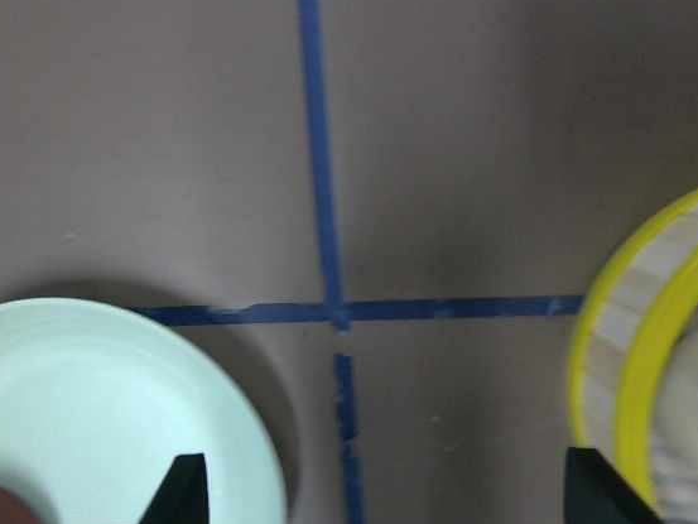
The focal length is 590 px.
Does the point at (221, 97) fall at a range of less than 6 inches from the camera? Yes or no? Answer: no
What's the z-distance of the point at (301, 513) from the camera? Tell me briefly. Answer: It's 12.0 inches away.
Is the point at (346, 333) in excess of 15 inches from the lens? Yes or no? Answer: no
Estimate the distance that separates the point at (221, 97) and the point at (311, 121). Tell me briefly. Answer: Just about 1.7 inches.
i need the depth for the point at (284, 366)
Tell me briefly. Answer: Somewhere near 11.6 inches.
